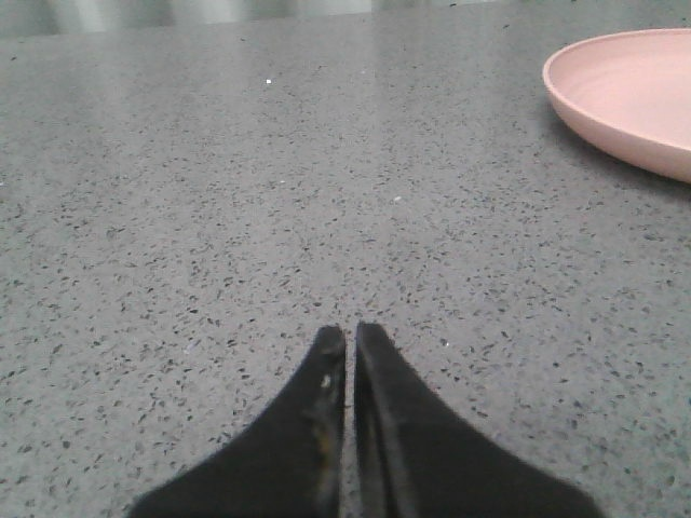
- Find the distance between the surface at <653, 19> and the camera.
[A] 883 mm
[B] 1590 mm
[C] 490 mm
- C
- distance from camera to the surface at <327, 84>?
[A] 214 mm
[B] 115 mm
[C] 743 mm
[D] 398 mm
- D
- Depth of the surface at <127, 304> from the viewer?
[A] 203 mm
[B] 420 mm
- A
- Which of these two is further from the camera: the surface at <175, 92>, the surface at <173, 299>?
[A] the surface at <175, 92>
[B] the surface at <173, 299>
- A
